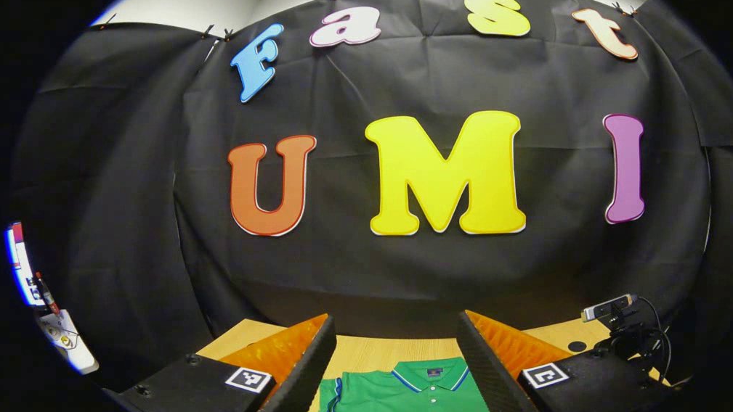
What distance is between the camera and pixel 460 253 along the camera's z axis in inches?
16.61

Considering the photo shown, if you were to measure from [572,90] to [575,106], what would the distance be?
5.2 centimetres

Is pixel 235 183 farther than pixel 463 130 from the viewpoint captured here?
Yes

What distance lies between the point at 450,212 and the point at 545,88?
395 millimetres

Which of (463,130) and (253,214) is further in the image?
(253,214)

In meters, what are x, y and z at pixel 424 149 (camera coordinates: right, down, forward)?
(0.109, -0.125, 0.423)

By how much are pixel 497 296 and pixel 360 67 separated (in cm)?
66.0

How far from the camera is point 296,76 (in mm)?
491

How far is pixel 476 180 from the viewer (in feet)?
1.32

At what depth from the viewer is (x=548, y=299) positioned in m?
0.38

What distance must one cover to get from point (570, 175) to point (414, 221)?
35.8cm

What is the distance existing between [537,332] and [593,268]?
231 millimetres

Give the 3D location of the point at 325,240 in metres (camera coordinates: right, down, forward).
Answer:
(-0.090, 0.085, 0.496)

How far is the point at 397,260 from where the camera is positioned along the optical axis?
457 mm

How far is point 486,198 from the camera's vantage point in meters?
0.40

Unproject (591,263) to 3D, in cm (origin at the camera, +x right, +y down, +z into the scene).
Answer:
(52.4, 16.6, 33.9)

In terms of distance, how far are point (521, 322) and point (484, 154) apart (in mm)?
463

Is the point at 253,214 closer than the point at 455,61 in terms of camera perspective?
No

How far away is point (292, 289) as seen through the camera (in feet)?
1.74

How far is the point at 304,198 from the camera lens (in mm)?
503

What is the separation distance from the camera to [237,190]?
1.821ft
